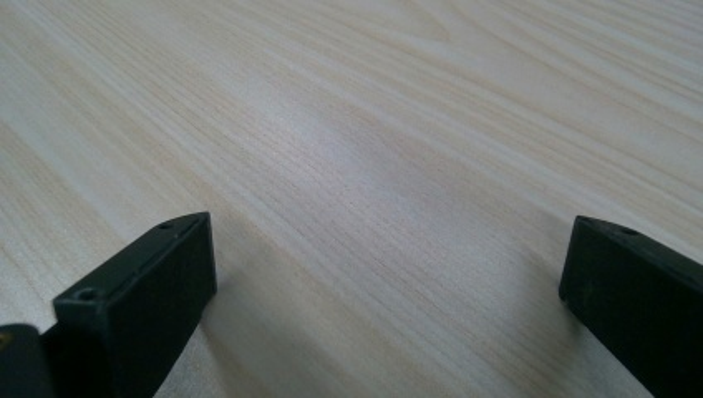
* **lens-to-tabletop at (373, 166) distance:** 0.114 metres.
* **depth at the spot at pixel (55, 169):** 0.114 metres.
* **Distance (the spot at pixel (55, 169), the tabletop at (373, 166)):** 0.102 metres.
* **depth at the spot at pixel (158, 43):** 0.141 metres.
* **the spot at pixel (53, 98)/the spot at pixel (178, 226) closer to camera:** The spot at pixel (178, 226).
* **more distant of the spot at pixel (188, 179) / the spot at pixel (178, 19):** The spot at pixel (178, 19).
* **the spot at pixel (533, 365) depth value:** 0.088 metres.
